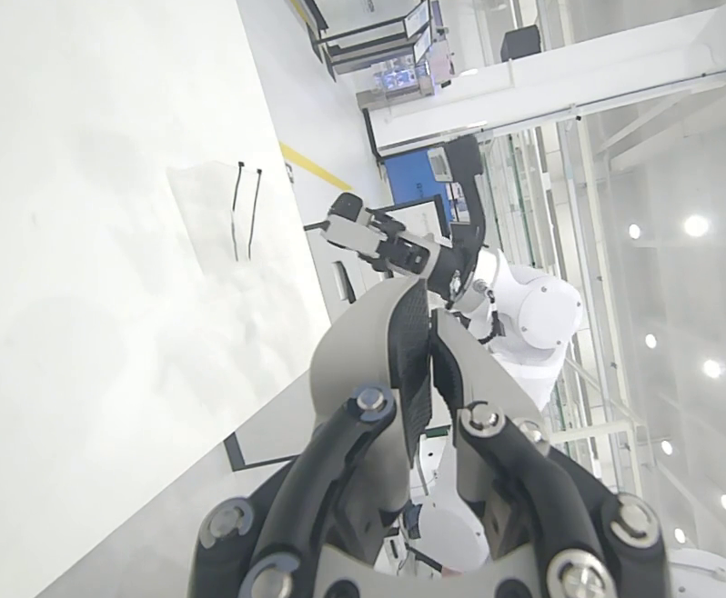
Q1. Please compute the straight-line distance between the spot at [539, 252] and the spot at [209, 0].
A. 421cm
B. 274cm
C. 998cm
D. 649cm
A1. A. 421cm

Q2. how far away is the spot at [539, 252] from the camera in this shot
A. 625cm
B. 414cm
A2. B. 414cm

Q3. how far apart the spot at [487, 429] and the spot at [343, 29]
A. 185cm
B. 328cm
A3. B. 328cm

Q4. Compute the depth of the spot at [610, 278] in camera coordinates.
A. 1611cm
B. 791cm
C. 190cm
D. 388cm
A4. D. 388cm

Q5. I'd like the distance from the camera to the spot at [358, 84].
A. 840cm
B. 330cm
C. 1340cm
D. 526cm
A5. B. 330cm

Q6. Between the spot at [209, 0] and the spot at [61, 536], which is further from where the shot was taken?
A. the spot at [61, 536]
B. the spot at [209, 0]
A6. B. the spot at [209, 0]

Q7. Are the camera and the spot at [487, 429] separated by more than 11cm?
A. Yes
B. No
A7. B. No

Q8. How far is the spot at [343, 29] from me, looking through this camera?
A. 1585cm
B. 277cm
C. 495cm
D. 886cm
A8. B. 277cm

